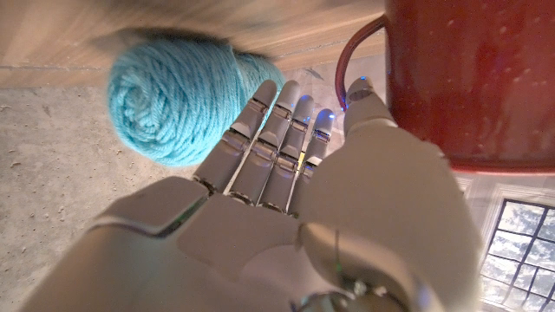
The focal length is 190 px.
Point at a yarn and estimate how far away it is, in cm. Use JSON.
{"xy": [169, 99], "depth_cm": 13.5}
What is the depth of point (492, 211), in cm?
41.9
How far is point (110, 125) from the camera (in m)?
0.418
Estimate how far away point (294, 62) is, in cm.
40.0
